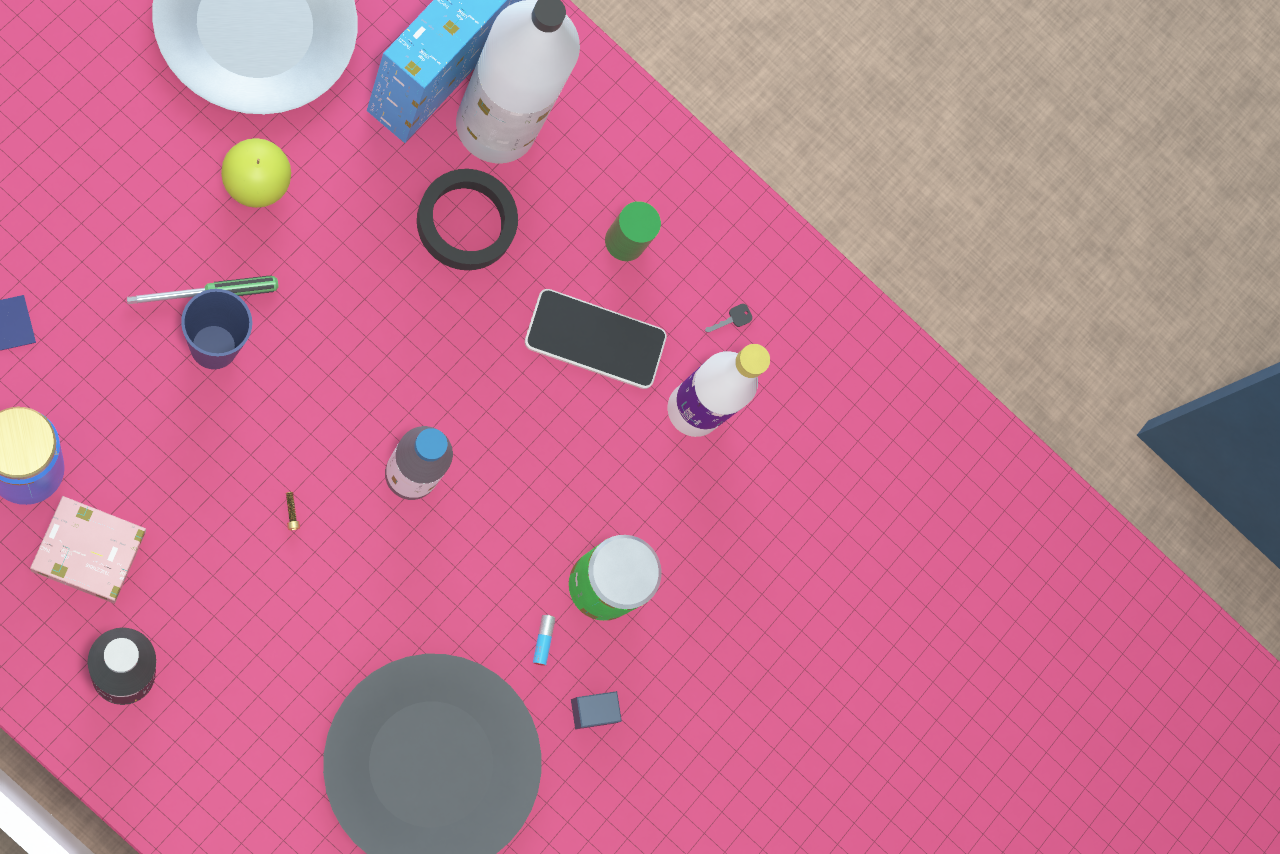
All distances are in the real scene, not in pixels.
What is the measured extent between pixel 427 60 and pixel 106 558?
1.900 feet

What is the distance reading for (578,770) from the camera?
2115 millimetres

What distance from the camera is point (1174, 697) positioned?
7.476 ft

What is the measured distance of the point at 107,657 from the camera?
1.851m

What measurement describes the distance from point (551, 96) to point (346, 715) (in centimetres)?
64.2

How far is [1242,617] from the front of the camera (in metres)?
3.116

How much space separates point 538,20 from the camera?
1.934 metres

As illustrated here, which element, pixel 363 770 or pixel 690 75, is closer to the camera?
pixel 363 770

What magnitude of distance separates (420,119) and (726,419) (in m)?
0.448

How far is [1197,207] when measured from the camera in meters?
3.240

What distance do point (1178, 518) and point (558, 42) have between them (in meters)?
1.536

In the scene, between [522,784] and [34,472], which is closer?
[34,472]

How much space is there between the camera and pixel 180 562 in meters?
2.067

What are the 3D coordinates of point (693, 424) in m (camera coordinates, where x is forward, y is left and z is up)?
(2.168, -0.056, 0.003)

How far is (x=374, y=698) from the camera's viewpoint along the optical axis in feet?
6.790

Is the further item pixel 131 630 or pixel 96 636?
pixel 96 636

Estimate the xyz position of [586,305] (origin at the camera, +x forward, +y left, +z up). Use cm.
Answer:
(220.8, 5.7, 12.9)
